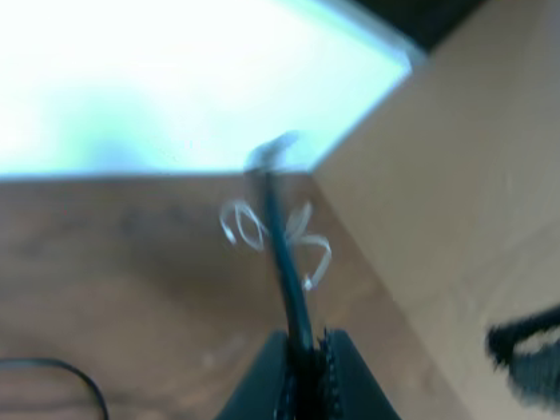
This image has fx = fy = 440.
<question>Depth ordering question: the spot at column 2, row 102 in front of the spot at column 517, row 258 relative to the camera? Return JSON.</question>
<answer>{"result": true}</answer>
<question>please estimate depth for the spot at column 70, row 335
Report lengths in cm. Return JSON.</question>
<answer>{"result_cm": 49.0}</answer>
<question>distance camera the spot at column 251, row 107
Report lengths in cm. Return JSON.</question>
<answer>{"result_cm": 71.9}</answer>
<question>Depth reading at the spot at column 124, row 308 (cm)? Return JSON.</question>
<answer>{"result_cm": 55.0}</answer>
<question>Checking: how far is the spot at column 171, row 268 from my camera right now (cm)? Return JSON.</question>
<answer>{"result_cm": 63.6}</answer>
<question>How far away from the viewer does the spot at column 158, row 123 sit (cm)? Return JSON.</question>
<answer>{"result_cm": 62.3}</answer>
